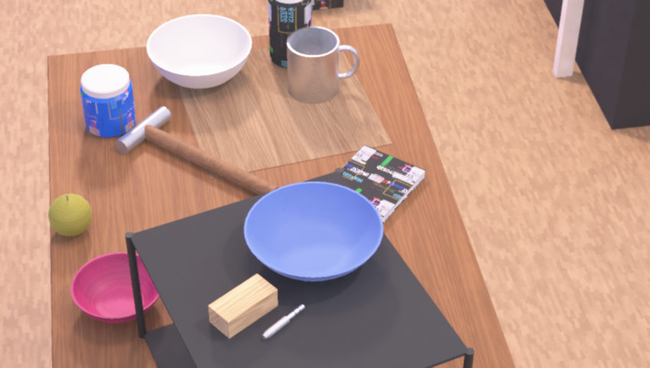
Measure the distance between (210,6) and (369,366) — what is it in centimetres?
253.9

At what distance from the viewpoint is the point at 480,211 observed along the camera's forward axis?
325.9cm

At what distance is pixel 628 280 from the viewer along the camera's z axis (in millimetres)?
3082

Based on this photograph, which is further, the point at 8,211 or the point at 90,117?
the point at 8,211

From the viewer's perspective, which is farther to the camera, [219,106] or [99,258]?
[219,106]

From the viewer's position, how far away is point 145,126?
216.1 centimetres

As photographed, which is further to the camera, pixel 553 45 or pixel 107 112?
pixel 553 45

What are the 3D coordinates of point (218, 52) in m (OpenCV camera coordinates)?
(-0.190, -0.236, 2.339)

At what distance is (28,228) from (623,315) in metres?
1.445

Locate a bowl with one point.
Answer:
(313,230)

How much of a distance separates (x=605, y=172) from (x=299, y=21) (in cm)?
138.0

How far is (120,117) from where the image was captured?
2153 millimetres

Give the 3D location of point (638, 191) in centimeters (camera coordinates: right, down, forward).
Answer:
(79.8, 1.9, 331.8)

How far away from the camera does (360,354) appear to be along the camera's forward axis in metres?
1.563

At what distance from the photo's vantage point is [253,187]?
2059 millimetres

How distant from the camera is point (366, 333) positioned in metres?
1.589

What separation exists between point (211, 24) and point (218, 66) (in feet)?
0.266

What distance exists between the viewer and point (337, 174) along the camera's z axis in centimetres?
180.9
